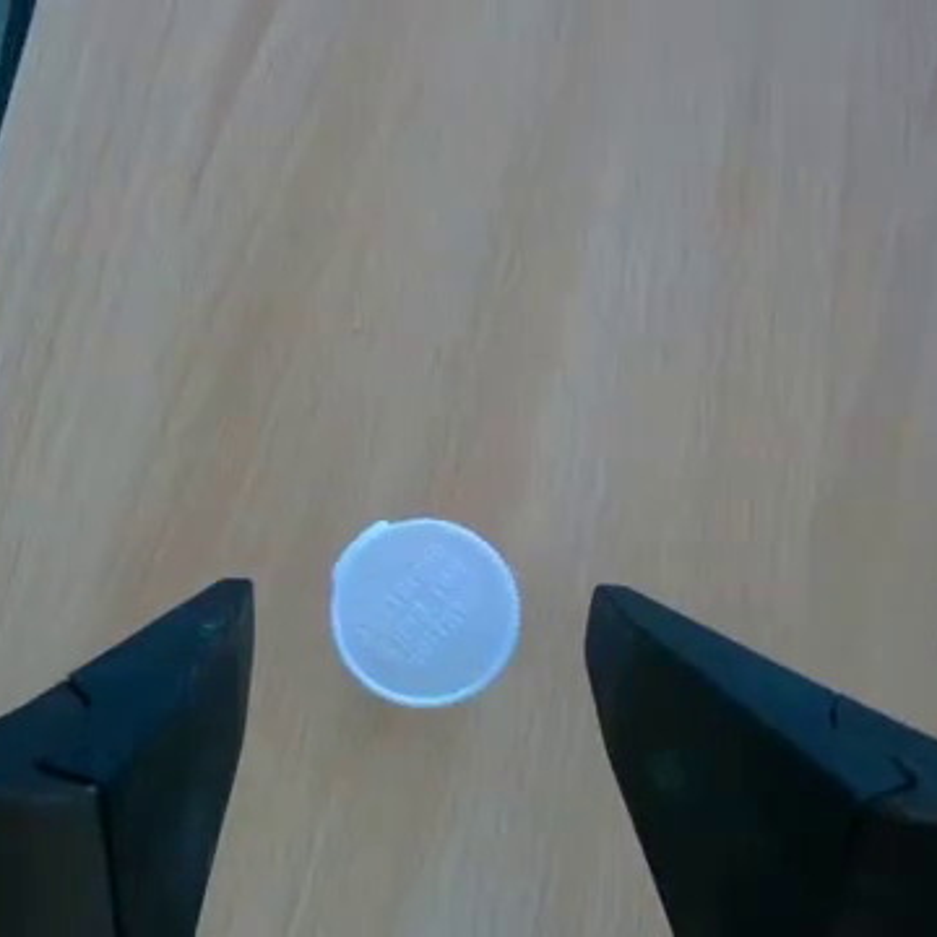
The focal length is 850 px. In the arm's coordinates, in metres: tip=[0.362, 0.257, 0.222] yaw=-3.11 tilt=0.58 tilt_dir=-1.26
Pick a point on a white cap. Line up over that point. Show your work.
White cap: pixel (422, 612)
Where the gripper would land: (432, 625)
Gap right in the image: about -0.001 m
Gap up in the image: about 0.002 m
Image right, in the arm's axes = (cos(yaw), sin(yaw)) = (cos(-3.11), sin(-3.11)) = (-1.000, -0.032)
Image up, in the arm's axes = (-sin(yaw), cos(yaw)) = (0.032, -1.000)
Move = gap right * image right + gap up * image up = -0.001 * (-1.000, -0.032) + 0.002 * (0.032, -1.000) = (0.001, -0.002) m
Target = tip + move = (0.362, 0.257) + (0.001, -0.002) = (0.363, 0.255) m
Distance to move = sqrt(0.001^2 + (-0.002)^2) = 0.002 m
Already lined up (within 0.02 m)? 0.002 < 0.02, so yes
